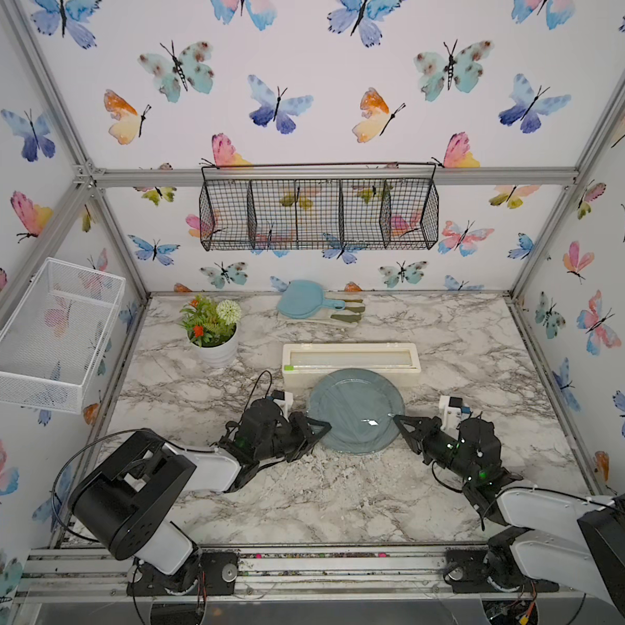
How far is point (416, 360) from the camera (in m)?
0.982
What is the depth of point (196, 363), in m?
1.066
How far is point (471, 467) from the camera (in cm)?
68.6
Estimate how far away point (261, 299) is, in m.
1.229
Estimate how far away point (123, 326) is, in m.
1.180
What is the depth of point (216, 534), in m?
0.806
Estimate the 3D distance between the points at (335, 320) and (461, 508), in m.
0.576
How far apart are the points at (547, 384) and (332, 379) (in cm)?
59.7
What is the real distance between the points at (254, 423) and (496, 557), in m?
0.467
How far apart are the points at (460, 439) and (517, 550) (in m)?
0.187
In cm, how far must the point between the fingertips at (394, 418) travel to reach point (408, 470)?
13.1
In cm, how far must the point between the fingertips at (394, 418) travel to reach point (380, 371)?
13.7
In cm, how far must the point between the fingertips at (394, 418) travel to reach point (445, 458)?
14.4
